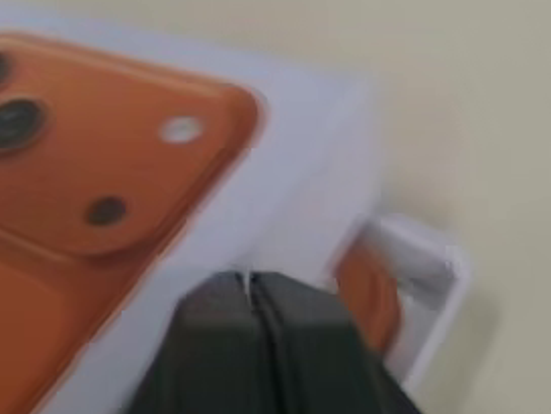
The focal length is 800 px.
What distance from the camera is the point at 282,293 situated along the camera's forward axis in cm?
8.8

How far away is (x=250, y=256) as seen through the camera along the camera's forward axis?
10.6cm

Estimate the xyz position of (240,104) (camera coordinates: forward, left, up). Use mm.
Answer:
(133, 6, 17)

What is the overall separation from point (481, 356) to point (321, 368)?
9.2 cm

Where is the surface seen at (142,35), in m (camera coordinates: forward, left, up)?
(0.148, 0.025, 0.032)

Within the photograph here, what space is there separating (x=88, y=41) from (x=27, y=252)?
0.050m

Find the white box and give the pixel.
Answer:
[416, 285]

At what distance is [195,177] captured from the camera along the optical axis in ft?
0.408

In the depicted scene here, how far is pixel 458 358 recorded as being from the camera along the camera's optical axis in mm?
153

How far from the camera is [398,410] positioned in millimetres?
70

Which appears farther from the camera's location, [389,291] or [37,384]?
[389,291]

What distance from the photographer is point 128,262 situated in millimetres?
113

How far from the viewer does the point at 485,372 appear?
15.3cm

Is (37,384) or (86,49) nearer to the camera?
(37,384)

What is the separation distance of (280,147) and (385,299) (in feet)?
0.159

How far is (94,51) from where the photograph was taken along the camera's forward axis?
14.6 cm
